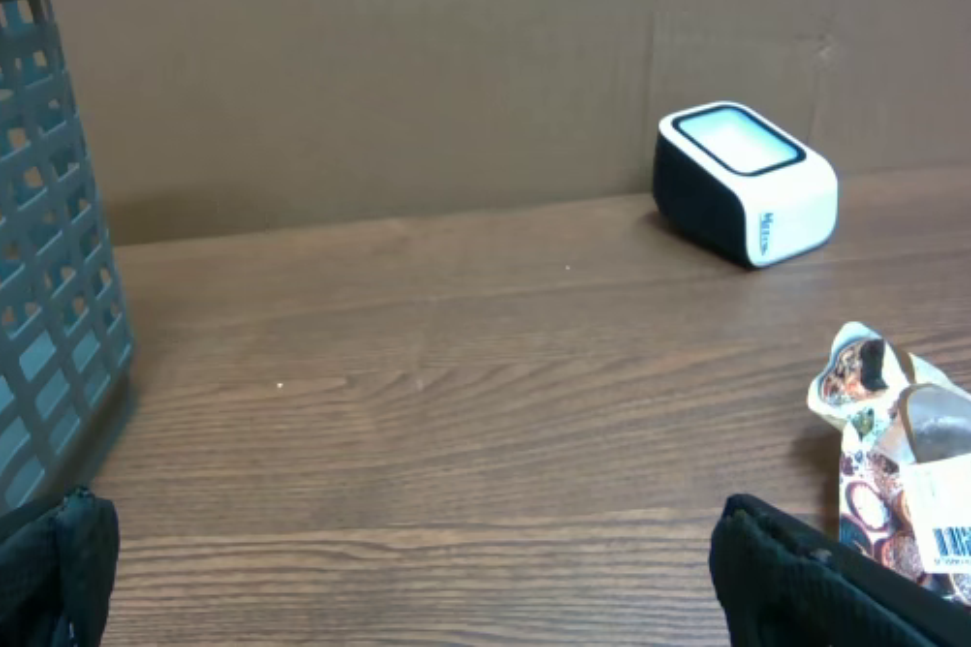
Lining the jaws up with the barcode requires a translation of 8.0 inches to the right and 4.2 inches down.
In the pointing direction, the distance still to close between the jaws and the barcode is 3.7 inches.
